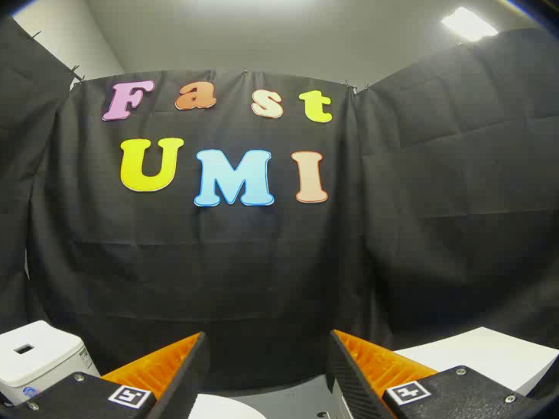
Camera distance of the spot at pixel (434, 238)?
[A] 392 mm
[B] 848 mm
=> [B] 848 mm
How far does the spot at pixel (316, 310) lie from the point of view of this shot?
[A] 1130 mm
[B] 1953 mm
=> [A] 1130 mm
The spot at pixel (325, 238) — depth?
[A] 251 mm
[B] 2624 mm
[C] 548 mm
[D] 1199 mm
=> [D] 1199 mm
